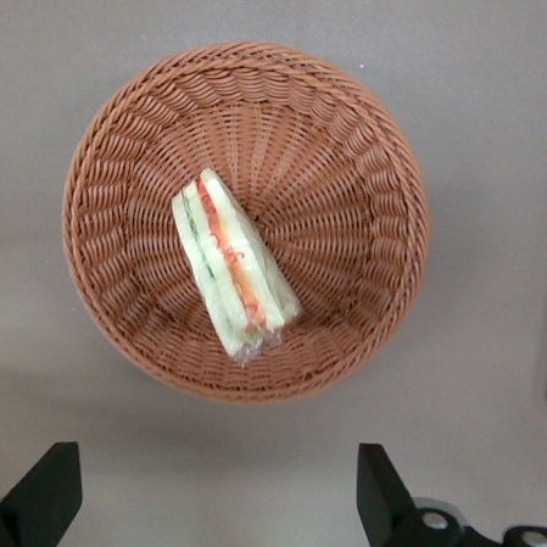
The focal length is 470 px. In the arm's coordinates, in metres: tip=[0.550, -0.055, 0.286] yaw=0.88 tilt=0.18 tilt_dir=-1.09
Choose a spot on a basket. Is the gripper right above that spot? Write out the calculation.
Basket: at (115, 146)
Where the gripper would land: (257, 289)
Error right in the picture ~ -0.115 m
Error up in the picture ~ 0.095 m
Picture right, in the arm's axes = (cos(yaw), sin(yaw)) = (cos(0.88), sin(0.88)) = (0.637, 0.771)
Picture up, in the arm's axes = (-sin(yaw), cos(yaw)) = (-0.771, 0.637)
Move = error right * picture right + error up * picture up = -0.115 * (0.637, 0.771) + 0.095 * (-0.771, 0.637) = (-0.147, -0.028) m
New position = tip + move = (0.550, -0.055) + (-0.147, -0.028) = (0.403, -0.083) m
Length of the move = sqrt((-0.147)**2 + (-0.028)**2) = 0.150 m
Lined up (within 0.02 m)? 0.150 >= 0.02, so no
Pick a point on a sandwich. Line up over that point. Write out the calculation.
Sandwich: at (230, 267)
Where the gripper would land: (257, 289)
Error right in the picture ~ -0.020 m
Error up in the picture ~ 0.012 m
Picture right, in the arm's axes = (cos(yaw), sin(yaw)) = (cos(0.88), sin(0.88)) = (0.637, 0.771)
Picture up, in the arm's axes = (-sin(yaw), cos(yaw)) = (-0.771, 0.637)
Move = error right * picture right + error up * picture up = -0.020 * (0.637, 0.771) + 0.012 * (-0.771, 0.637) = (-0.022, -0.008) m
New position = tip + move = (0.550, -0.055) + (-0.022, -0.008) = (0.528, -0.063) m
Length of the move = sqrt((-0.022)**2 + (-0.008)**2) = 0.023 m
Lined up already (within 0.02 m)? 0.023 >= 0.02, so no
